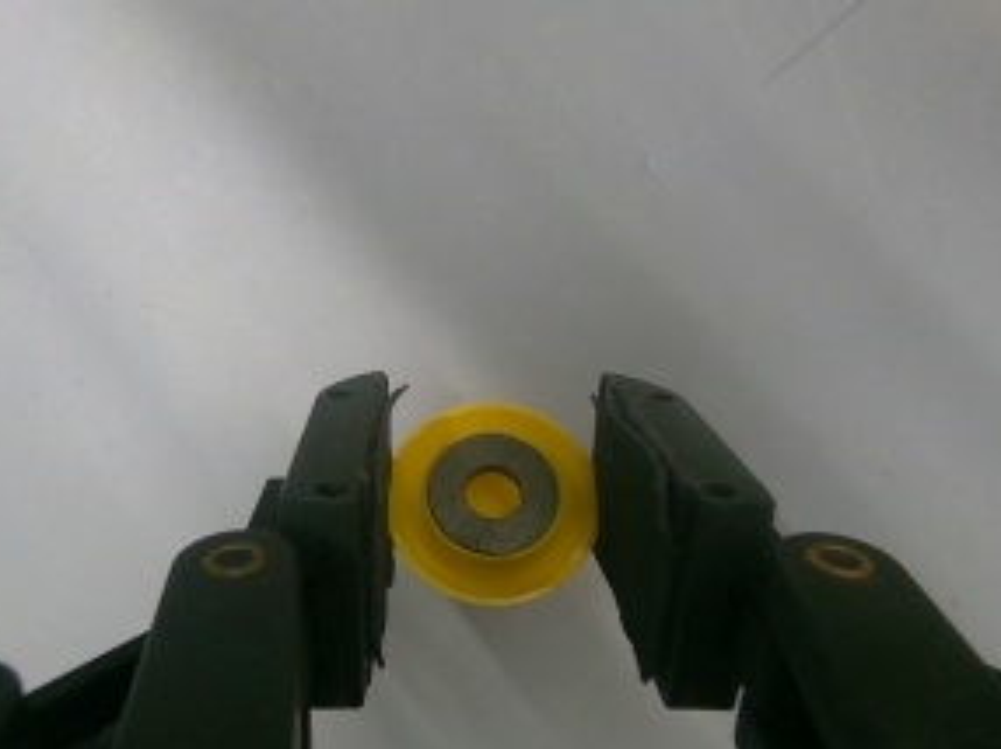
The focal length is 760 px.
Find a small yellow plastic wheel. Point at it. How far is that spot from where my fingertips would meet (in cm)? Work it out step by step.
Where the fingertips would meet: pixel (493, 464), depth ≈ 11.2 cm
Small yellow plastic wheel: pixel (491, 505), depth ≈ 8.7 cm
Ahead = object depth − fingertip depth = 8.7 − 11.2 = -2.5 cm
Right of the fingertips ≈ -0.2 cm
Down from the fingertips ≈ 0.3 cm
Straight-line distance = √(ahead² + right² + down²) = √((-2.5)² + (-0.2)² + 0.3²) = 2.5 cm
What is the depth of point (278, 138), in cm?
14.6
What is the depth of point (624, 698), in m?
0.123
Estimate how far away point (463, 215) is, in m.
0.141
